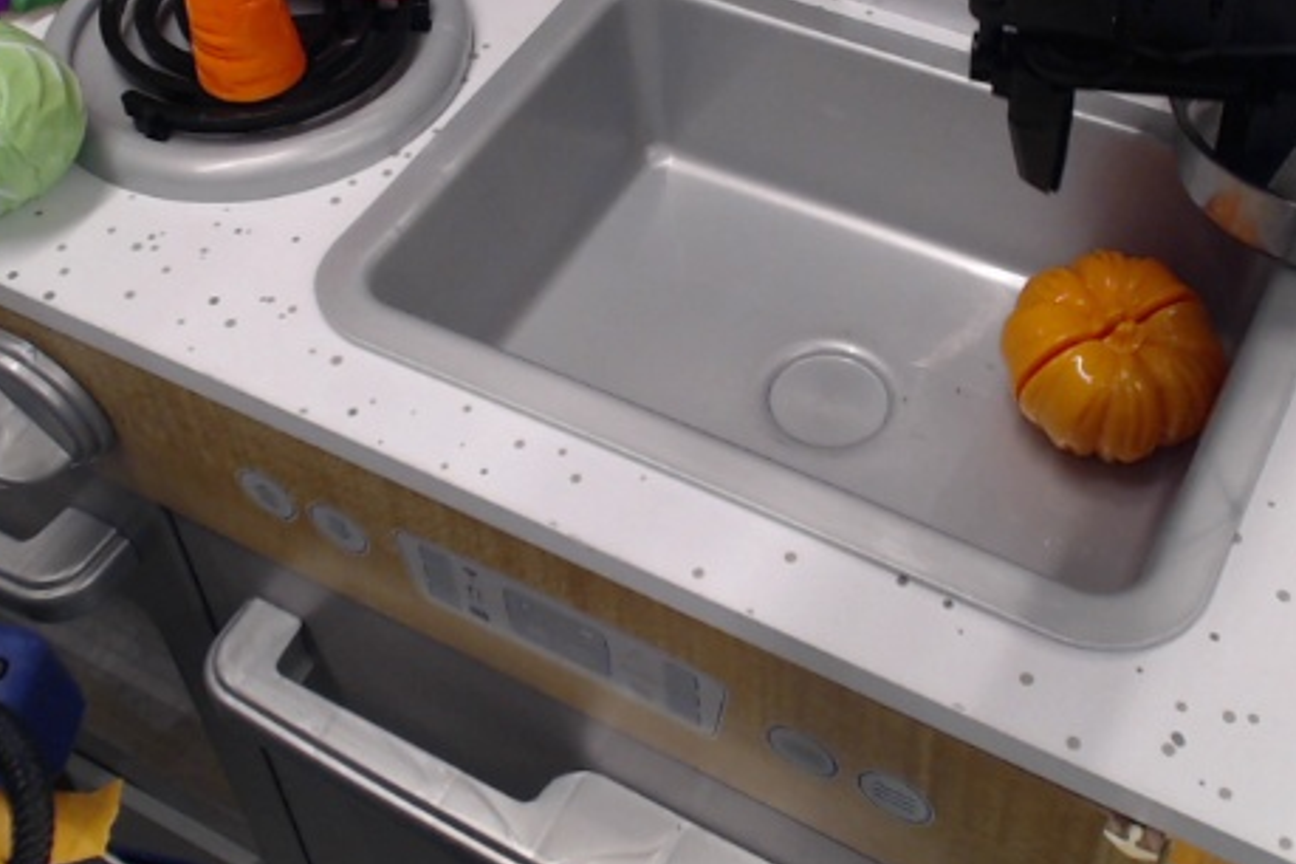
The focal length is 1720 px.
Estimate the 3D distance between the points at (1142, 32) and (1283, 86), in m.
0.042
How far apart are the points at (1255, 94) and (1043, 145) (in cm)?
5.7
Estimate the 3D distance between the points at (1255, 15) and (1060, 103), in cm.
5.4
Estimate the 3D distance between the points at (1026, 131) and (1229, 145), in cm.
6.4
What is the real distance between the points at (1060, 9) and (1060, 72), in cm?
1.9
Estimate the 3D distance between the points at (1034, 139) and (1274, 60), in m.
0.066
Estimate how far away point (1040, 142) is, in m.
0.473
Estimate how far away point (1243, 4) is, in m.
0.444
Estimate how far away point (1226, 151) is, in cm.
49.3
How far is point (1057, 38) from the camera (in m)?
0.455
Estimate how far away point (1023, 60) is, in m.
0.455
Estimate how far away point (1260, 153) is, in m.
0.462
